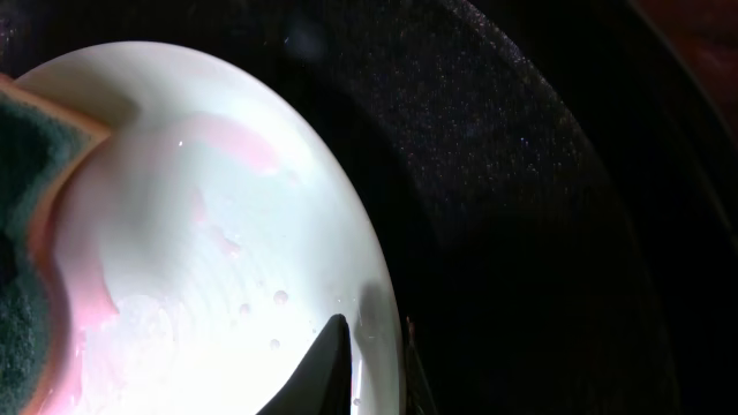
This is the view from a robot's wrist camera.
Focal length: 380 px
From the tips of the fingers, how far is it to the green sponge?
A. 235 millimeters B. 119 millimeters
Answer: B
